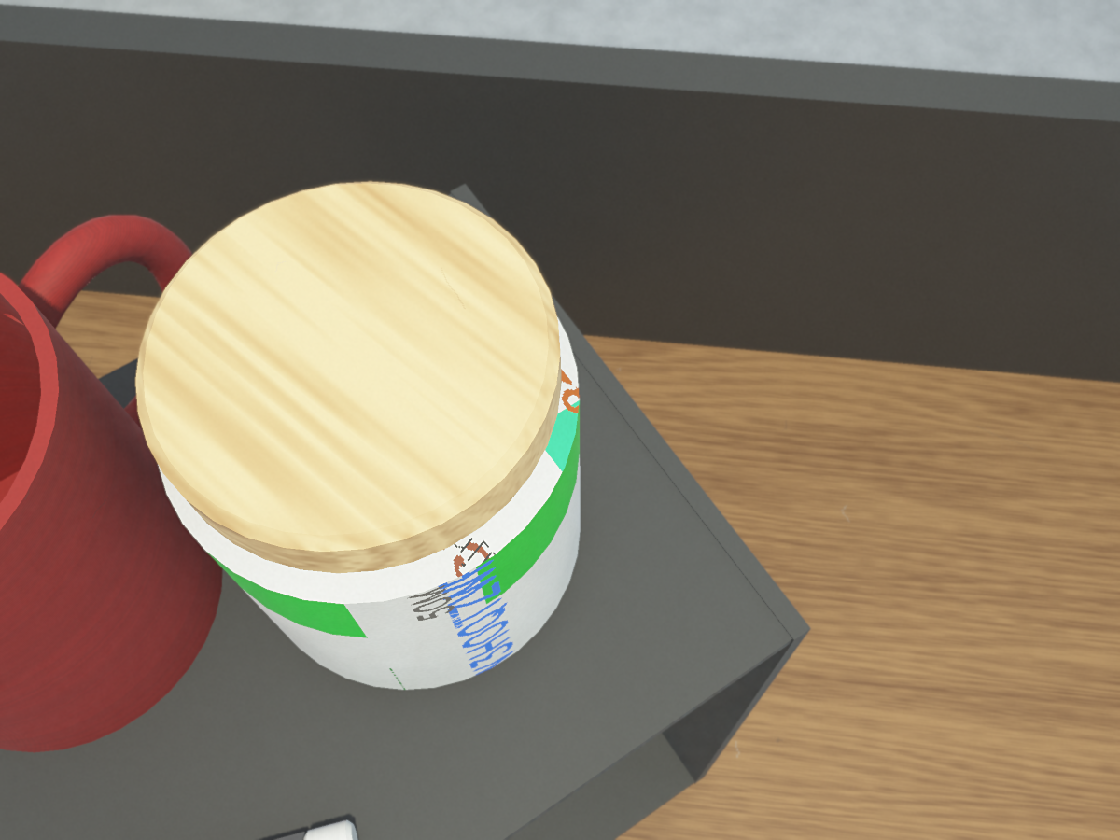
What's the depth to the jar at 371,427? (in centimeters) 17.7 cm
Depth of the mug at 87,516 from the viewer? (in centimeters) 19.4 cm
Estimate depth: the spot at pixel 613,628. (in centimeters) 25.7 cm
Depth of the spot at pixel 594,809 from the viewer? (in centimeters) 47.4 cm
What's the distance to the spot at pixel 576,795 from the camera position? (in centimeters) 47.6 cm
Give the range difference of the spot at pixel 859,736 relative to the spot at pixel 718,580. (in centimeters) 22.8 cm
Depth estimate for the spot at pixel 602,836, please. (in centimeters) 46.8 cm
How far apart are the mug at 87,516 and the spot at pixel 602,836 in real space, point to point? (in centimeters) 33.7 cm
